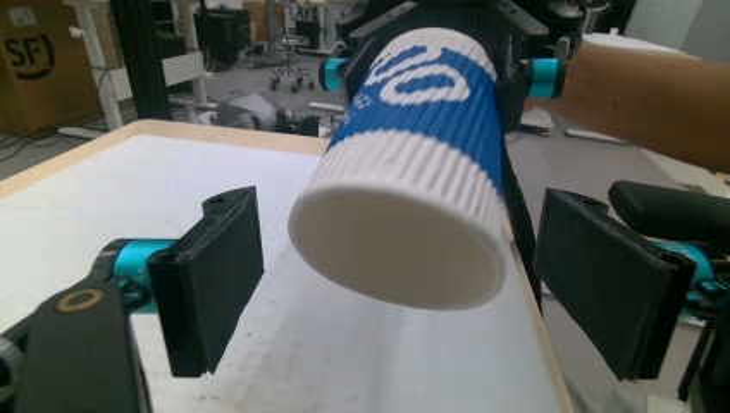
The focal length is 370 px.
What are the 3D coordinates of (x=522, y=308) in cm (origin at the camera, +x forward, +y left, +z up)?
(28.8, -12.3, -8.1)

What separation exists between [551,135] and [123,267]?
2.930m

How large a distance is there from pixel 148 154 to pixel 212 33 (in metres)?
3.647

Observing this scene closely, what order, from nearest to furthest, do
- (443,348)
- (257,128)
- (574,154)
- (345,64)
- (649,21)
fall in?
(345,64) → (443,348) → (257,128) → (574,154) → (649,21)

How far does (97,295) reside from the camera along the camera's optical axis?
2.36 inches

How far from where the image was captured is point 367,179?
0.094m

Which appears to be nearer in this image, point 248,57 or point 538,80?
point 538,80

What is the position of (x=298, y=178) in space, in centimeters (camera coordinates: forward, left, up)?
(45.2, 7.9, 3.2)

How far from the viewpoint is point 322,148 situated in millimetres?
547

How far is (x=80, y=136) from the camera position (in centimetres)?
198.8

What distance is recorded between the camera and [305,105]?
9.080ft

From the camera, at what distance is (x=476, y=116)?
0.119 m

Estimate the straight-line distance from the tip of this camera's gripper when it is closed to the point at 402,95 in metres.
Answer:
0.042

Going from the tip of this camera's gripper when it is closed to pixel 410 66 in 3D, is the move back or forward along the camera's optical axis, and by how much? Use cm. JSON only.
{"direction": "forward", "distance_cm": 1.9}

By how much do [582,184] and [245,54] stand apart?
3.740 metres

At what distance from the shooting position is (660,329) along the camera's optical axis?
6.2cm

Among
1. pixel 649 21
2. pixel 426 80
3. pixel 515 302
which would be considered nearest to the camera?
pixel 426 80

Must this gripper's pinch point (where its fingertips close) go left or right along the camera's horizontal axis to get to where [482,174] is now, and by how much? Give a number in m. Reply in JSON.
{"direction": "right", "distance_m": 0.023}

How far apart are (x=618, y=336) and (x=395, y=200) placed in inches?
2.08

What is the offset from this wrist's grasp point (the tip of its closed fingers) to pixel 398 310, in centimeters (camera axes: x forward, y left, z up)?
(16.5, -1.5, -7.3)

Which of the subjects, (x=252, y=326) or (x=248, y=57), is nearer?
(x=252, y=326)

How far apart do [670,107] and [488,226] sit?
0.287 m

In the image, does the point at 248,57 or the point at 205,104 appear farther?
the point at 248,57

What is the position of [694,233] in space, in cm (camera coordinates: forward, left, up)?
(32.5, -29.0, -2.5)

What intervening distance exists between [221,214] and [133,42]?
132.3cm

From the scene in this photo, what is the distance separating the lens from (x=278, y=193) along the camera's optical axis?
0.417m

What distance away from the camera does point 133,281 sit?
0.073 metres
